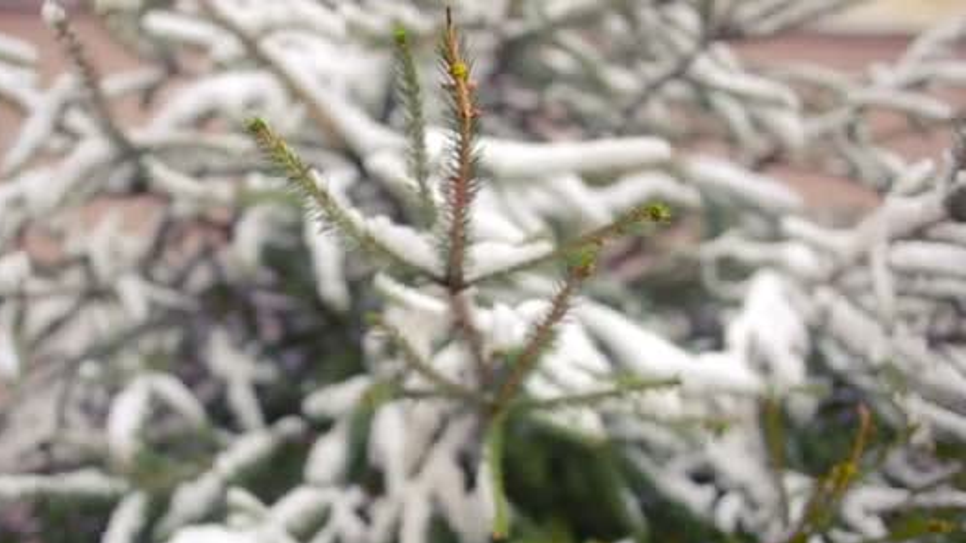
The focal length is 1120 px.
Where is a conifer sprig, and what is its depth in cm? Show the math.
Pixel: (462, 185)
Opposite edges: (447, 12), (481, 381)
Apparent span = √((481 - 447)² + (381 - 12)²) = 371 px
Real span ≈ 22.0 cm
Depth = focal length · real span / apparent span = 1120 · 22.0 / 371 = 66.4 cm
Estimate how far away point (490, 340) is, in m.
0.876
